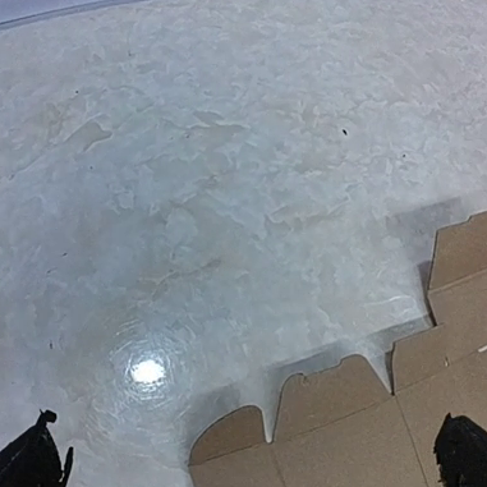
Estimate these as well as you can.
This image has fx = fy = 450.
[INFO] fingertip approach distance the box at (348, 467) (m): 0.122
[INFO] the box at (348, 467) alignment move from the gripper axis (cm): right by 7.6; down by 19.6
